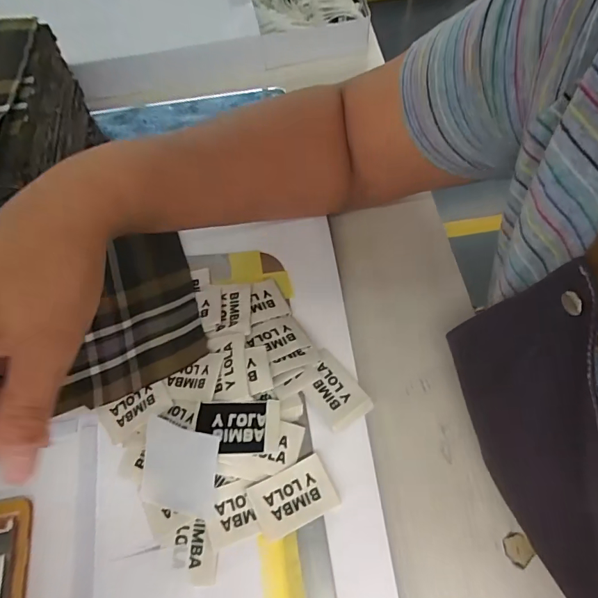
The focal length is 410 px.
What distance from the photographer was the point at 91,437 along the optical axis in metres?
0.279

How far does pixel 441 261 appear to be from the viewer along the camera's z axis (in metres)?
0.347

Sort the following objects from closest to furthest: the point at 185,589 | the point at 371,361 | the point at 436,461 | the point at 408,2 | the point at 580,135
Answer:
the point at 580,135 < the point at 185,589 < the point at 436,461 < the point at 371,361 < the point at 408,2

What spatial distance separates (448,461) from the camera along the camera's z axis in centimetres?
27.6

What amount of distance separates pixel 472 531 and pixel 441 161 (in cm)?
24.3

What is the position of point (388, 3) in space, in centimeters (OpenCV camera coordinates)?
(48.0, -154.7, 230.8)

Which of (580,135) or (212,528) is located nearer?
(580,135)

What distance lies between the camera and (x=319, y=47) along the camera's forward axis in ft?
1.524

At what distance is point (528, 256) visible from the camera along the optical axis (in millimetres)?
217

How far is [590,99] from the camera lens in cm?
18.0

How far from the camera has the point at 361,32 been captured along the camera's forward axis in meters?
0.466

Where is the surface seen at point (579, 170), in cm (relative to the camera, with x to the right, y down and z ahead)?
(12.9, -5.8, 18.9)

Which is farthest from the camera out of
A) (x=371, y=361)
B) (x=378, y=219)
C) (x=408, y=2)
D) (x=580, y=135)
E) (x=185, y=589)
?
(x=408, y=2)

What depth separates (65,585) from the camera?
238 millimetres

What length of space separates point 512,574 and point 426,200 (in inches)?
11.31

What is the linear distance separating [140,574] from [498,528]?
22.5 centimetres

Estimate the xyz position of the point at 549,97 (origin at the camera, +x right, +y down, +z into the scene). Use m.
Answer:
(0.119, -0.095, 0.199)

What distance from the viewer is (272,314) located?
0.304m

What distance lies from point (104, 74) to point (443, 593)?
21.41 inches

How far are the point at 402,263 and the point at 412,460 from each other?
0.162m

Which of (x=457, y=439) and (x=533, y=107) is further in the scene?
(x=457, y=439)

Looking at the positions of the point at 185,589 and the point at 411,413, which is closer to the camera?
the point at 185,589
